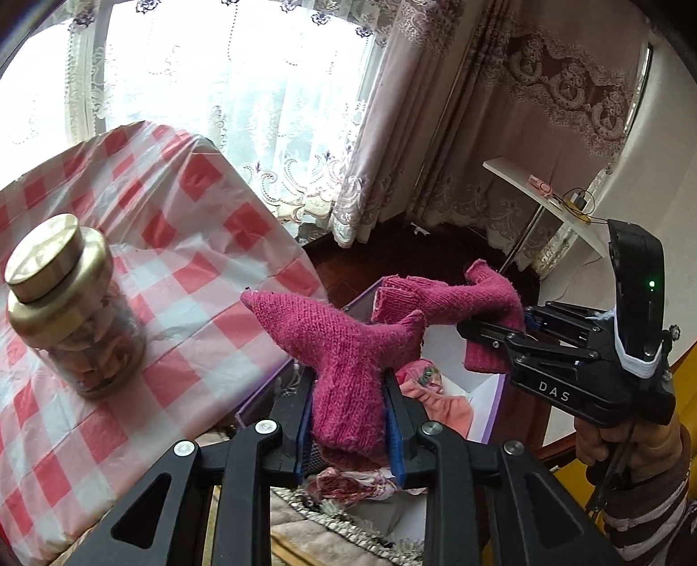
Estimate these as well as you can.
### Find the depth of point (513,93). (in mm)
about 1040 mm

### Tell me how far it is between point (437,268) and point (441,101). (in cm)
about 94.6 cm

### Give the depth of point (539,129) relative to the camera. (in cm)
about 108.6 cm

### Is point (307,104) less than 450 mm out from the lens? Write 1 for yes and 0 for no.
0

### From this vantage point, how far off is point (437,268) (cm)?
about 155.1 cm

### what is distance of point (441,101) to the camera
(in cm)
about 111.2 cm

